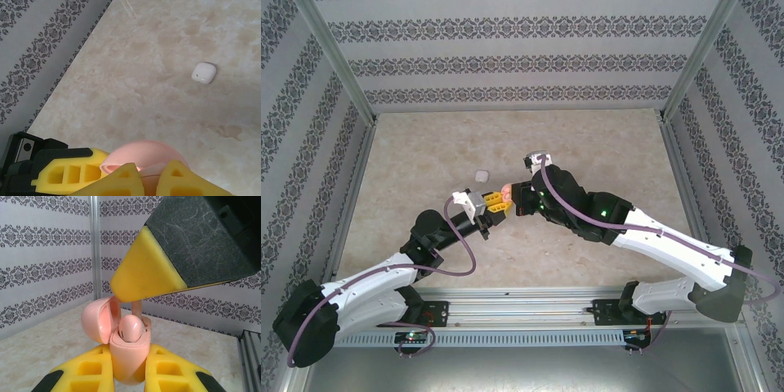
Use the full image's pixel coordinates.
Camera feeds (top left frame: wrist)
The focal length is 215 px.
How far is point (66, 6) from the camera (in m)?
0.693
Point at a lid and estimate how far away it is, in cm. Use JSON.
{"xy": [139, 155], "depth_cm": 10.0}
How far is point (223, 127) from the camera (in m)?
0.392
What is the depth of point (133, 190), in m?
0.069
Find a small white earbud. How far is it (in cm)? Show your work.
Position in the image: (203, 73)
Edge pixels: (200, 83), (208, 62)
Apparent size = √((208 − 200)² + (83 − 62)²) = 22 px
True size ≈ 4.7 cm
Distance = focal length × true size ÷ apparent size = 215 × 4.7 ÷ 22 = 45.9 cm
